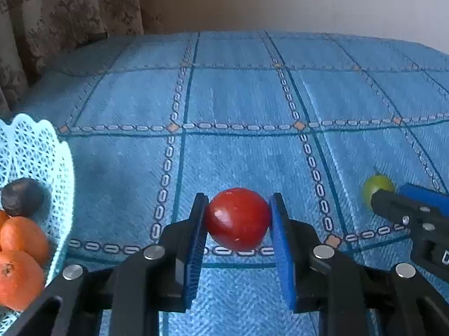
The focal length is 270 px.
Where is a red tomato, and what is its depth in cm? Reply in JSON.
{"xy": [237, 219], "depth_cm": 10.4}
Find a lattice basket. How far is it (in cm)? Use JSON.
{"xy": [32, 145], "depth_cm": 18.9}
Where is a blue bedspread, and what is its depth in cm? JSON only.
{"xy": [240, 105], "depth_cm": 29.2}
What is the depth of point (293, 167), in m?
0.23
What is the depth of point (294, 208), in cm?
20.0
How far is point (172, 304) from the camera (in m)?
0.06
